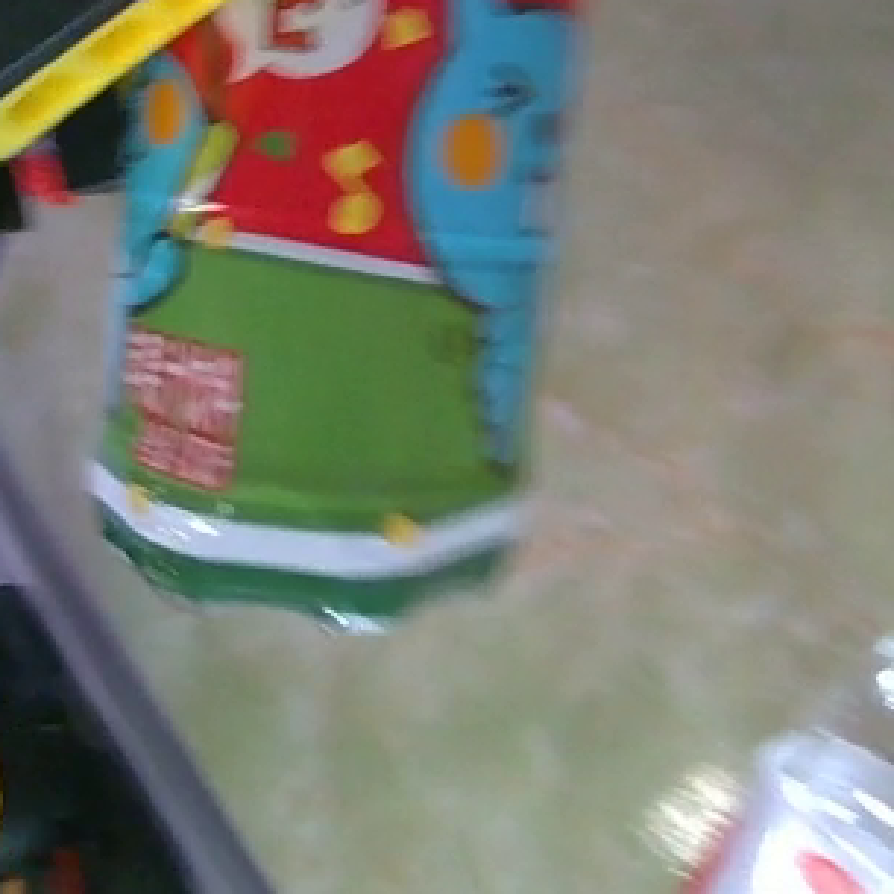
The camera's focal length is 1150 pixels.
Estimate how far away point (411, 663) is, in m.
0.362
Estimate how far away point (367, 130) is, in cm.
13.8
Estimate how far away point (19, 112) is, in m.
0.129
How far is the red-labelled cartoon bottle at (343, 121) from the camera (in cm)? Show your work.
True span ~ 5.5 cm
Edge pixels: (136, 93), (557, 151)
Span in the image = sqrt((557 - 136)**2 + (151 - 93)**2) = 425 px
Distance = focal length * true span / span in the image = 1150 * 5.5 / 425 = 14.9 cm
